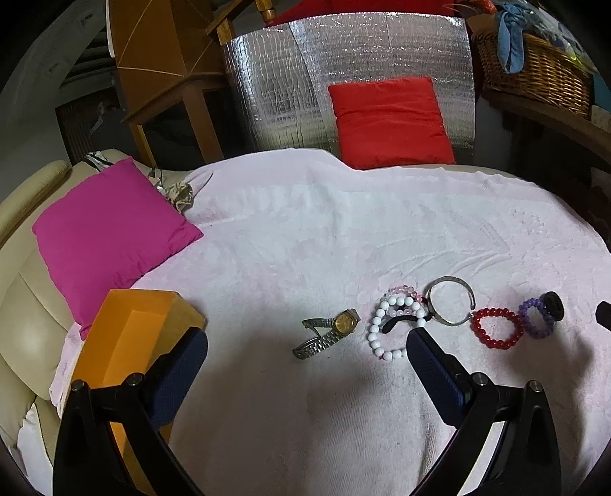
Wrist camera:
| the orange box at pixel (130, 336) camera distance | 29.5 cm |
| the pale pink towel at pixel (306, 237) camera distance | 39.4 cm |
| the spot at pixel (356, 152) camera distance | 68.2 cm |
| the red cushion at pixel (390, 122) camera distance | 64.5 cm |
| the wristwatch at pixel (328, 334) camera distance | 24.9 cm |
